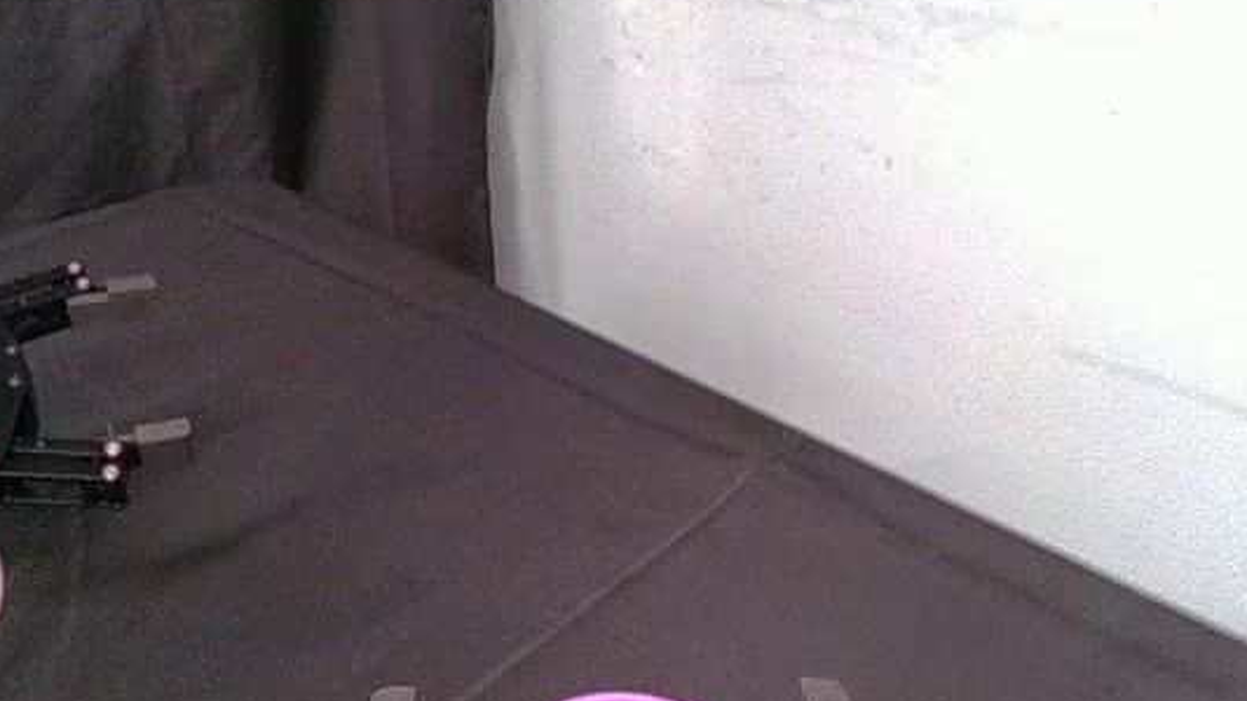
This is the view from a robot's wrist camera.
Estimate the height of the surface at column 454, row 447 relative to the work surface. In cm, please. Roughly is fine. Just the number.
0

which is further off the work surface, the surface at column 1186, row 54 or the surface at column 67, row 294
surface at column 1186, row 54

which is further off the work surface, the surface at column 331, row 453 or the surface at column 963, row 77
surface at column 963, row 77

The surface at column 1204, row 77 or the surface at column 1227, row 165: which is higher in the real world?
surface at column 1204, row 77

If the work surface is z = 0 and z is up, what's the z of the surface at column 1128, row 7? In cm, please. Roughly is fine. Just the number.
17

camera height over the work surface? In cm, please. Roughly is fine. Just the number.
27

